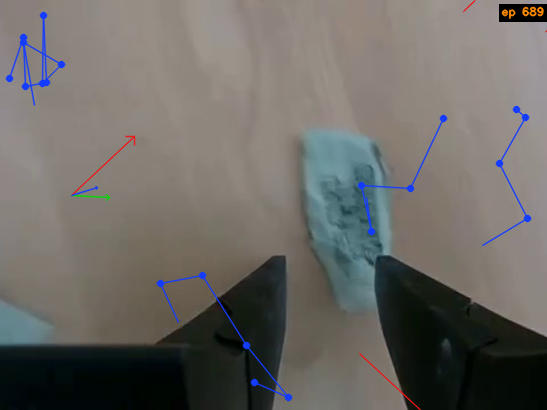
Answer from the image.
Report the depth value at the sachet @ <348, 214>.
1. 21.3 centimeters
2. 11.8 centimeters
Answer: 2. 11.8 centimeters
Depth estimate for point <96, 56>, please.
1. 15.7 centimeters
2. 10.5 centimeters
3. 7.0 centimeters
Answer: 2. 10.5 centimeters
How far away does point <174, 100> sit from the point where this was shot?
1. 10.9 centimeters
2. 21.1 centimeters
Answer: 1. 10.9 centimeters
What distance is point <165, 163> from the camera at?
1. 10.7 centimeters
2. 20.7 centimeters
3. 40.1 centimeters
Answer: 1. 10.7 centimeters
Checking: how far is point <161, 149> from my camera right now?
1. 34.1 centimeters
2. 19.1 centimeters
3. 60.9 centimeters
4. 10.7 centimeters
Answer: 4. 10.7 centimeters
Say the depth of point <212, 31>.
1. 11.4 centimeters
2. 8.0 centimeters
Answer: 1. 11.4 centimeters
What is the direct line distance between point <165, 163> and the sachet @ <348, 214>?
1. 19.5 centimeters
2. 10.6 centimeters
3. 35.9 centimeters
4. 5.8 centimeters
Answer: 4. 5.8 centimeters
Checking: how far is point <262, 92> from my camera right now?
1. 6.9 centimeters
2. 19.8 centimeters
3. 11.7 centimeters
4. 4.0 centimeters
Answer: 3. 11.7 centimeters
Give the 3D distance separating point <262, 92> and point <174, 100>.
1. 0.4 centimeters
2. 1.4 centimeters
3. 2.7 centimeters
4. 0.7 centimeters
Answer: 3. 2.7 centimeters
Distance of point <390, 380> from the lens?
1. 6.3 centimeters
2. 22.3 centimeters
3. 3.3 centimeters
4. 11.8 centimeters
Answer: 4. 11.8 centimeters
